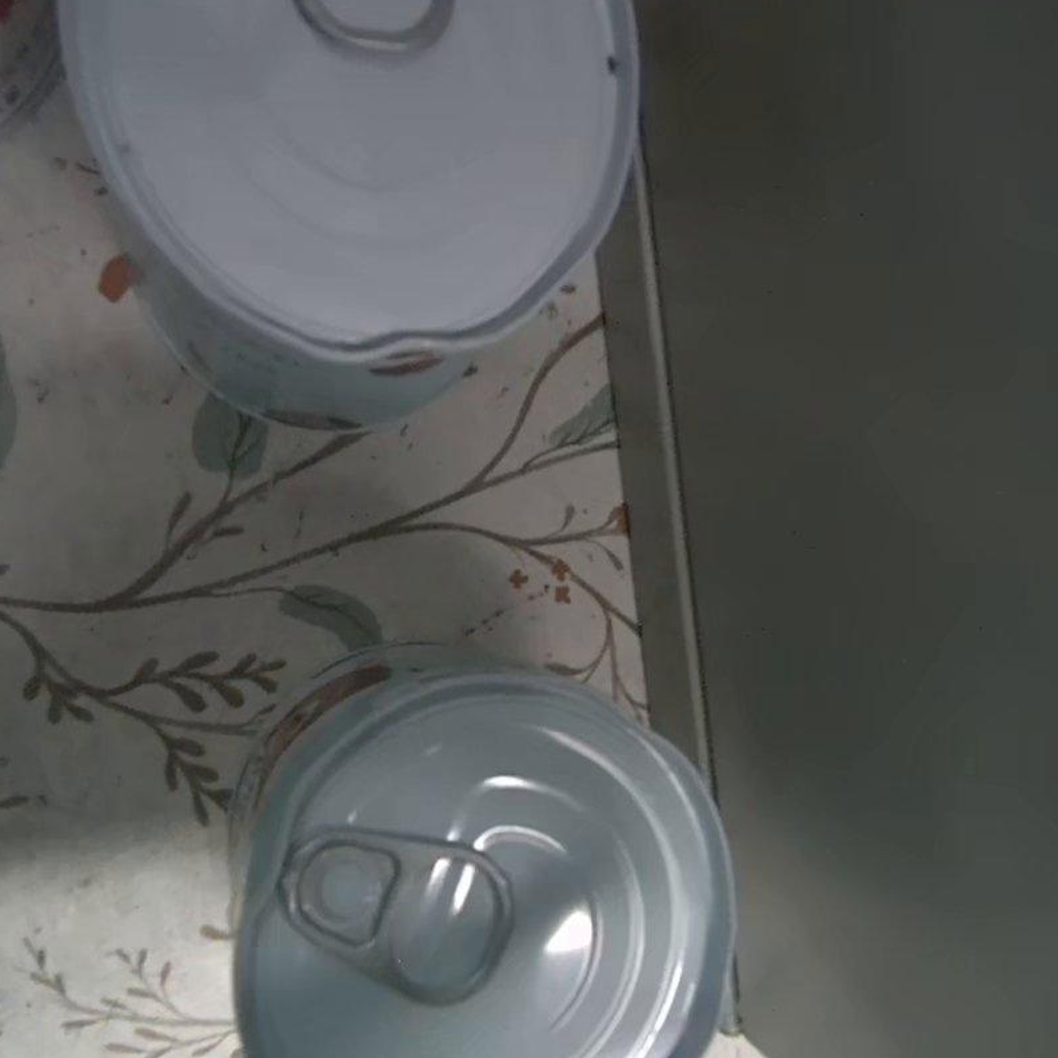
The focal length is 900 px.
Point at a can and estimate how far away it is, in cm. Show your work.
Position in the image: (351, 67)
Opposite edges: (88, 132), (635, 132)
Size in the image = 635 - 88 = 547 px
True size ≈ 7.3 cm
Depth = focal length · true size / size in the image = 900 · 7.3 / 547 = 12.0 cm
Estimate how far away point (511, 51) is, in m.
0.12
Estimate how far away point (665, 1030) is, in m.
0.13
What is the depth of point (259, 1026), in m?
0.12
